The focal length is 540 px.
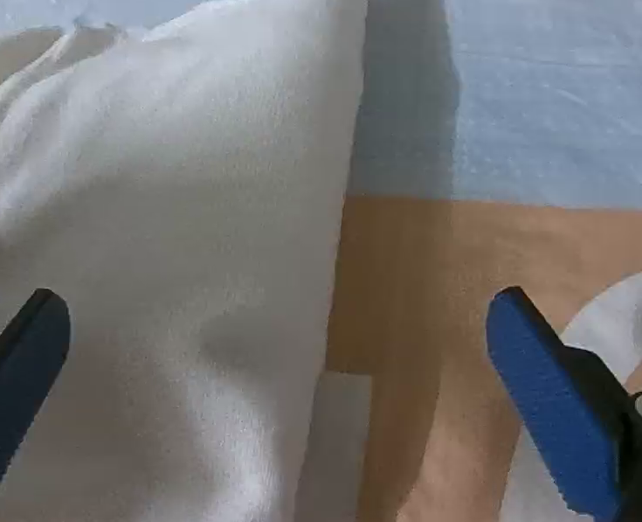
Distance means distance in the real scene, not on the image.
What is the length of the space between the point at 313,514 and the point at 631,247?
14.9 cm

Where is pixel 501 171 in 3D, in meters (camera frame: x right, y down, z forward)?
(0.074, -0.034, 0.209)

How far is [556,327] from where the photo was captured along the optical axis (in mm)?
179

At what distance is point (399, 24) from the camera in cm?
25.2

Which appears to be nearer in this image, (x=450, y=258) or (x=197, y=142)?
(x=197, y=142)

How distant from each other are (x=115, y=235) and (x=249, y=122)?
0.188ft

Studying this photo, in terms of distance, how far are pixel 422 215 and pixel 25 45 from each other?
197 millimetres

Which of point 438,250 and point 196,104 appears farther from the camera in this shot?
point 438,250

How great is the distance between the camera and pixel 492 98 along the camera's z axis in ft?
0.737

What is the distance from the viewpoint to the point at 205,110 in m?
0.176

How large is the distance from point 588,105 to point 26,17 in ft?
1.143

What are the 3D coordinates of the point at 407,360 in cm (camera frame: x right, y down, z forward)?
(3.0, 3.5, 18.2)

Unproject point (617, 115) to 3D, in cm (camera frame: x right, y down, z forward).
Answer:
(13.6, -5.8, 21.2)

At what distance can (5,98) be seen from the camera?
18.4 cm

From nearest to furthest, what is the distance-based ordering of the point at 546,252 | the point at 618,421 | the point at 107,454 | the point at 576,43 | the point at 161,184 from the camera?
the point at 618,421
the point at 107,454
the point at 161,184
the point at 546,252
the point at 576,43

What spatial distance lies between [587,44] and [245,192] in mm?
190

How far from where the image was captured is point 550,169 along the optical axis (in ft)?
0.679

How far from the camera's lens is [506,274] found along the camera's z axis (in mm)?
192

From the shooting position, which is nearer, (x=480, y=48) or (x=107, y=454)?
(x=107, y=454)

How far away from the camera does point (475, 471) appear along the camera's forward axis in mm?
160

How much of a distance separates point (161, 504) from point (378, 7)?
0.810ft

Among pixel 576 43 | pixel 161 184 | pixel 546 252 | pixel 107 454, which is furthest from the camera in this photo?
pixel 576 43

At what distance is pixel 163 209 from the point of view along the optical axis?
16.4 cm
